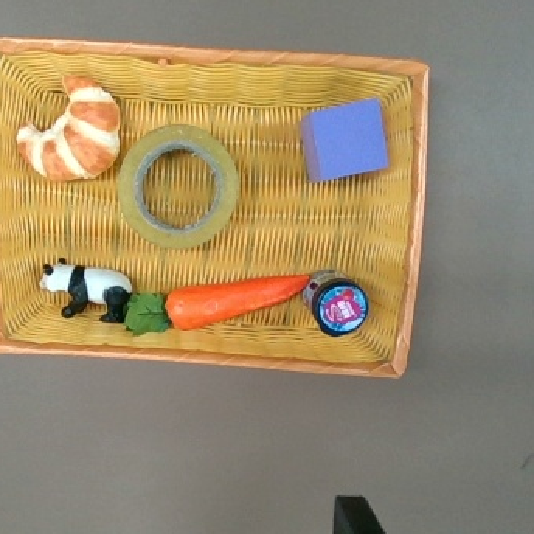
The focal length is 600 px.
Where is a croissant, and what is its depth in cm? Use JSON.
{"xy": [70, 131], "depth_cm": 54.7}
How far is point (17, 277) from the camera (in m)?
0.59
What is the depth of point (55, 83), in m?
0.57
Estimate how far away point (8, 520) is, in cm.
66.7
